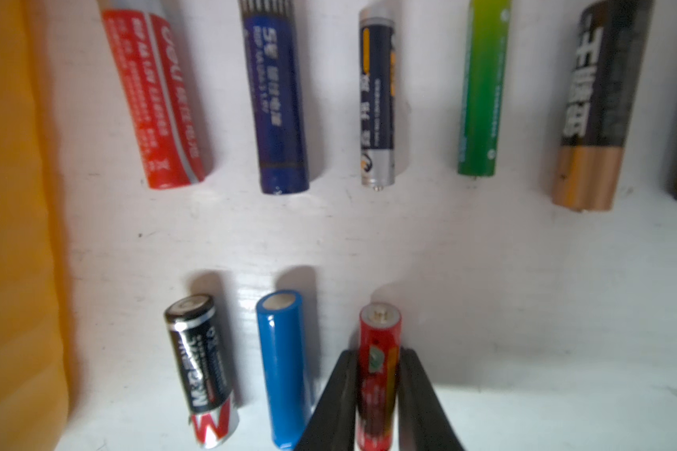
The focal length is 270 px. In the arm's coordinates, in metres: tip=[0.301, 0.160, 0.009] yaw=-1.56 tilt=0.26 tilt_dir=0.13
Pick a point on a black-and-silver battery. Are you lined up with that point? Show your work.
Black-and-silver battery: pixel (378, 25)
Going straight down, the gripper lands at: (374, 364)
Error right in the image: about 0.001 m
Error up in the image: about 0.098 m
Image right, in the arm's axes = (cos(yaw), sin(yaw)) = (cos(-1.56), sin(-1.56)) = (0.011, -1.000)
Image up, in the arm's axes = (-sin(yaw), cos(yaw)) = (1.000, 0.011)
Move = error right * image right + error up * image up = 0.001 * (0.011, -1.000) + 0.098 * (1.000, 0.011) = (0.098, 0.000) m
New position = tip + move = (0.301, 0.160) + (0.098, 0.000) = (0.399, 0.160) m
Length of the move = sqrt(0.098^2 + 0.000^2) = 0.098 m
Lined up (within 0.02 m)? 0.098 >= 0.02, so no
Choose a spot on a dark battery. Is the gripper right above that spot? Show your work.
Dark battery: pixel (267, 7)
Going straight down, the gripper lands at: (374, 364)
Error right in the image: about -0.025 m
Error up in the image: about 0.100 m
Image right, in the arm's axes = (cos(yaw), sin(yaw)) = (cos(-1.56), sin(-1.56)) = (0.011, -1.000)
Image up, in the arm's axes = (-sin(yaw), cos(yaw)) = (1.000, 0.011)
Move = error right * image right + error up * image up = -0.025 * (0.011, -1.000) + 0.100 * (1.000, 0.011) = (0.100, 0.026) m
New position = tip + move = (0.301, 0.160) + (0.100, 0.026) = (0.401, 0.186) m
Length of the move = sqrt(0.100^2 + 0.026^2) = 0.103 m
Lined up (within 0.02 m)? 0.103 >= 0.02, so no
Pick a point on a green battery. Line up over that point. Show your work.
Green battery: pixel (483, 70)
Going straight down, the gripper lands at: (374, 364)
Error right in the image: about 0.028 m
Error up in the image: about 0.089 m
Image right, in the arm's axes = (cos(yaw), sin(yaw)) = (cos(-1.56), sin(-1.56)) = (0.011, -1.000)
Image up, in the arm's axes = (-sin(yaw), cos(yaw)) = (1.000, 0.011)
Move = error right * image right + error up * image up = 0.028 * (0.011, -1.000) + 0.089 * (1.000, 0.011) = (0.089, -0.027) m
New position = tip + move = (0.301, 0.160) + (0.089, -0.027) = (0.390, 0.133) m
Length of the move = sqrt(0.089^2 + (-0.027)^2) = 0.093 m
Already lined up (within 0.02 m)? 0.093 >= 0.02, so no
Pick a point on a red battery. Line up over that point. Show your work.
Red battery: pixel (138, 27)
Going straight down, the gripper lands at: (374, 364)
Error right in the image: about -0.057 m
Error up in the image: about 0.097 m
Image right, in the arm's axes = (cos(yaw), sin(yaw)) = (cos(-1.56), sin(-1.56)) = (0.011, -1.000)
Image up, in the arm's axes = (-sin(yaw), cos(yaw)) = (1.000, 0.011)
Move = error right * image right + error up * image up = -0.057 * (0.011, -1.000) + 0.097 * (1.000, 0.011) = (0.096, 0.058) m
New position = tip + move = (0.301, 0.160) + (0.096, 0.058) = (0.397, 0.218) m
Length of the move = sqrt(0.096^2 + 0.058^2) = 0.112 m
Already lined up (within 0.02 m)? 0.112 >= 0.02, so no
